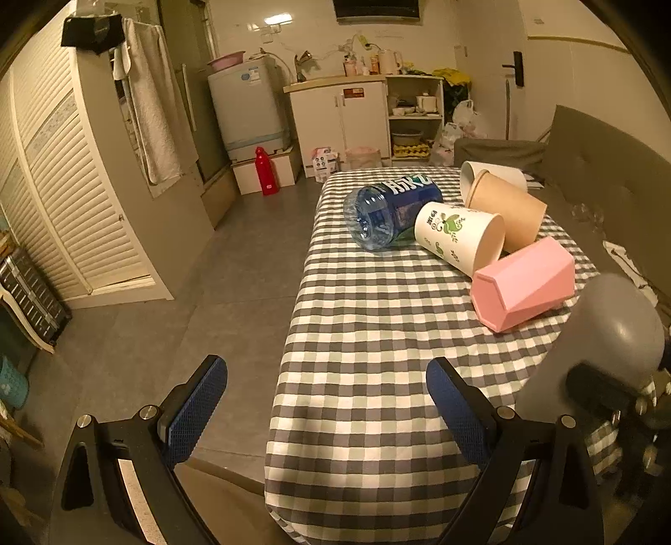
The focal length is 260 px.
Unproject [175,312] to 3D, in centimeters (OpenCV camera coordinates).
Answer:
(-67.3, 11.5, 102.1)

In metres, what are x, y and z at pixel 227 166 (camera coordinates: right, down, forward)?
(-0.771, -0.944, 1.764)

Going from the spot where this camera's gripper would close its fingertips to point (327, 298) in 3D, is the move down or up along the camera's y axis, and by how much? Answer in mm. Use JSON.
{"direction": "up", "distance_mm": 25}

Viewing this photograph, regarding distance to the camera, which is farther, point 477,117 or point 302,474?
point 477,117

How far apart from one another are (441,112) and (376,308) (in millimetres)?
2162

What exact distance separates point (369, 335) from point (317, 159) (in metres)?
1.844

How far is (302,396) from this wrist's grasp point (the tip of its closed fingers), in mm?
62

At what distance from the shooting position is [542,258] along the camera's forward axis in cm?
15.7

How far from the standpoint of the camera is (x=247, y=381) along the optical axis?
75.2 cm

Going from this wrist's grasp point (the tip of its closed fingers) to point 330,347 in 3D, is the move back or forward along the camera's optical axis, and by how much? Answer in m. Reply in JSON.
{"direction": "forward", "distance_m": 0.071}

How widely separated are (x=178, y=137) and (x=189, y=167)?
0.203 metres

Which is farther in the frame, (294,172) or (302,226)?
(294,172)

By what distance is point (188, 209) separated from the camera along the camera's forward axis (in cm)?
124.0

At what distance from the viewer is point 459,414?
7.7cm

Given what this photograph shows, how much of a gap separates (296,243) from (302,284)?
3.410 ft

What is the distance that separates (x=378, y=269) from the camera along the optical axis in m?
0.261

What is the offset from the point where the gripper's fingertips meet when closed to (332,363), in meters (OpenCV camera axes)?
(0.006, 0.023, 0.060)

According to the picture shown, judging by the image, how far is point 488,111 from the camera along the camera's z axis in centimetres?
132.3

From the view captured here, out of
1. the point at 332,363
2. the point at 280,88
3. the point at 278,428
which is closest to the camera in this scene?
the point at 278,428

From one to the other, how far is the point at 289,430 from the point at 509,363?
171 mm

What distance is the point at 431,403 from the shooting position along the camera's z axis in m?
0.152

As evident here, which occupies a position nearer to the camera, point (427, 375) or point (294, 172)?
point (427, 375)

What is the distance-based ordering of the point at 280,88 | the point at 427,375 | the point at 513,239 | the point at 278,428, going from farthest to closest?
the point at 280,88, the point at 513,239, the point at 278,428, the point at 427,375

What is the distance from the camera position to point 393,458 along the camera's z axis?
5.11 inches

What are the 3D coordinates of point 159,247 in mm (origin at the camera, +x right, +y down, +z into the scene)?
(-764, -184, 1001)

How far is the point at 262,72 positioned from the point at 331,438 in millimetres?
2001

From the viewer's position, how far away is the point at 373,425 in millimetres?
149
